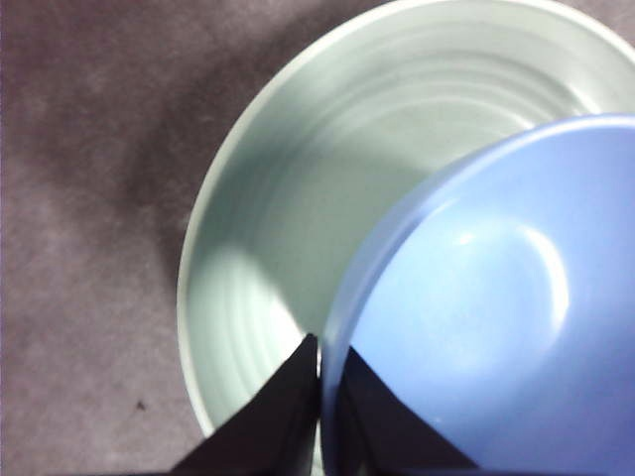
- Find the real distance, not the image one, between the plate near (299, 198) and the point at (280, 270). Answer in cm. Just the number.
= 2.6
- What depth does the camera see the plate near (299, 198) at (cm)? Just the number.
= 15.8
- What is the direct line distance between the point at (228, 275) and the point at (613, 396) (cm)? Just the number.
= 13.9
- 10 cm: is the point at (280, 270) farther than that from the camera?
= Yes.
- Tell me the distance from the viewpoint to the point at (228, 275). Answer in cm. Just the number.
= 14.9
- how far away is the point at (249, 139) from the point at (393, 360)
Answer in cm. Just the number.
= 8.9
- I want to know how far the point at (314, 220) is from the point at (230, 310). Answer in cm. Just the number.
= 4.3
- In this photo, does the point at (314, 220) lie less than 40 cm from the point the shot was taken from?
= Yes.
